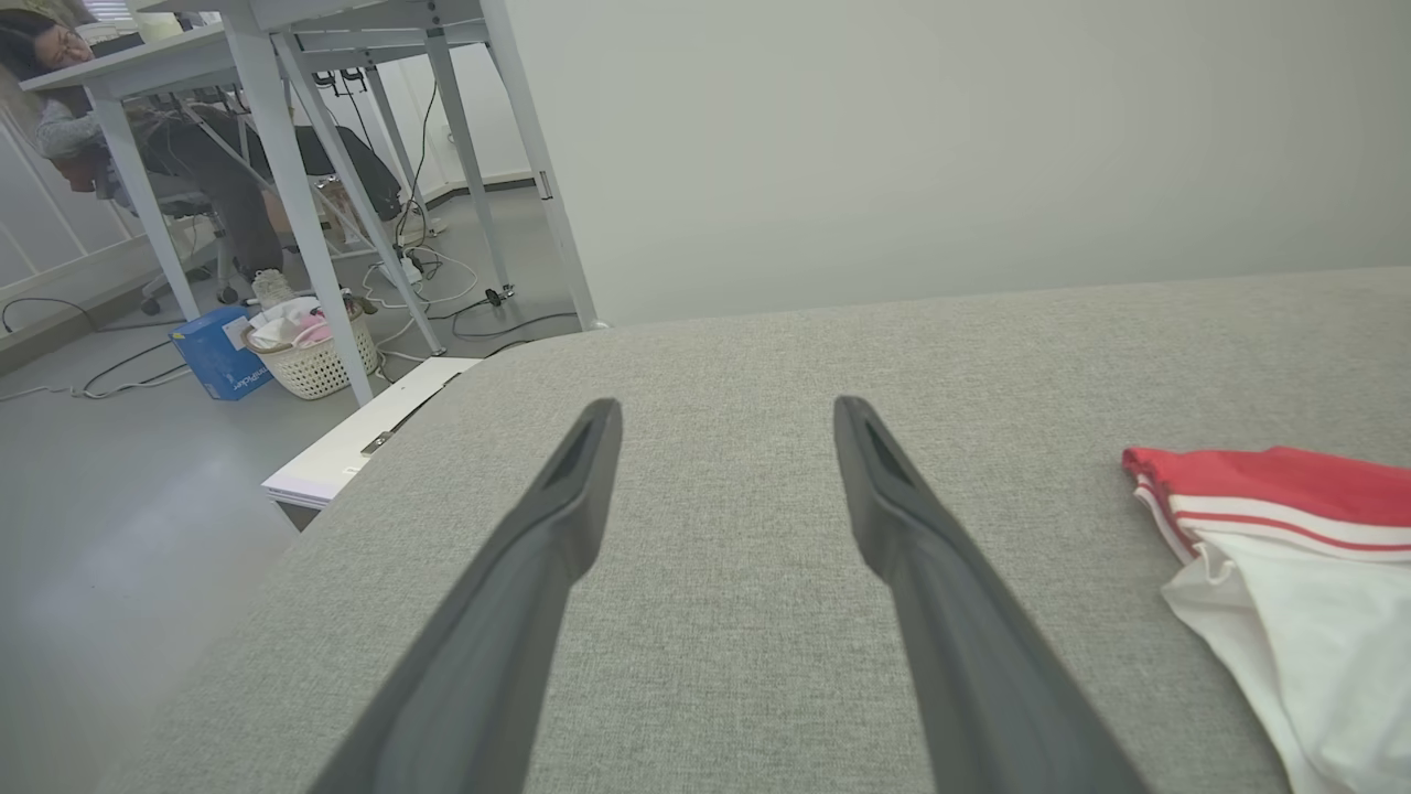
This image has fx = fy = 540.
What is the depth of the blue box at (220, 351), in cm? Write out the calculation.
Actual span ≈ 22.4 cm
Opposite edges: (203, 315), (242, 396)
Apparent span = √((242 - 203)² + (396 - 315)²) = 90 px
Depth = focal length · actual span / apparent span = 540 · 22.4 / 90 = 134.4 cm
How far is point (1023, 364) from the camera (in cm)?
32.6
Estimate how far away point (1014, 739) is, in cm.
5.1
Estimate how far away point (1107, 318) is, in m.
0.361
